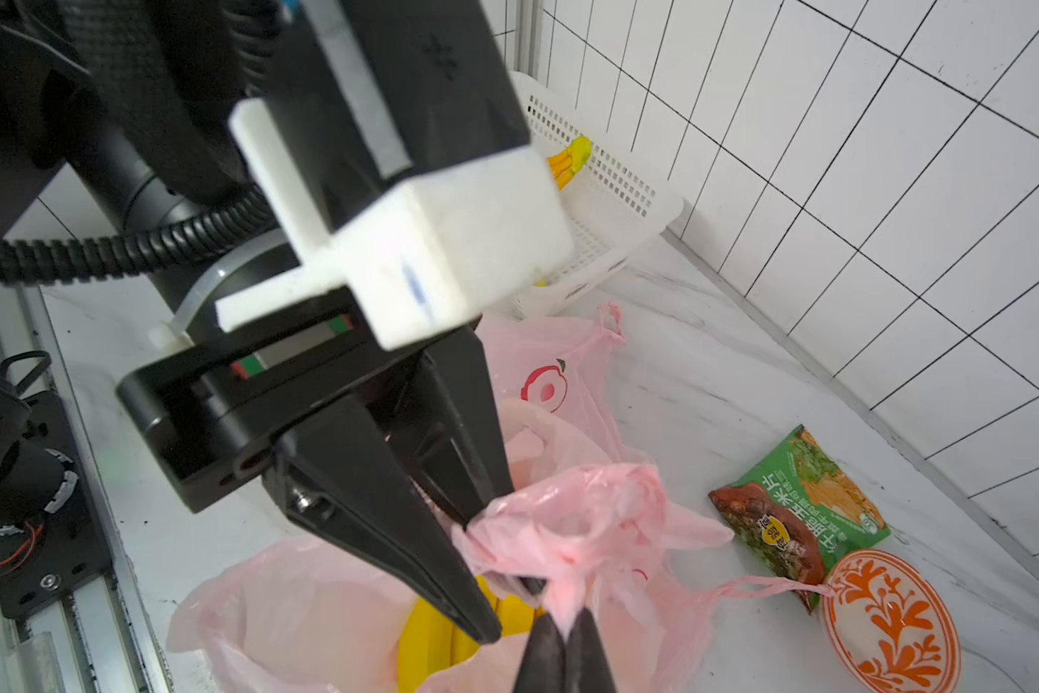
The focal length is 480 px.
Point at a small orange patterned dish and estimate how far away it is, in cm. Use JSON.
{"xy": [888, 621], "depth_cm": 44.7}
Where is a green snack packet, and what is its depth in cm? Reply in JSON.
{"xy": [799, 512], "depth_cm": 48.0}
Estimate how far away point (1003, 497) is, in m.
0.54
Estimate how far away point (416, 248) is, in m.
0.07
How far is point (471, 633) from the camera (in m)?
0.15
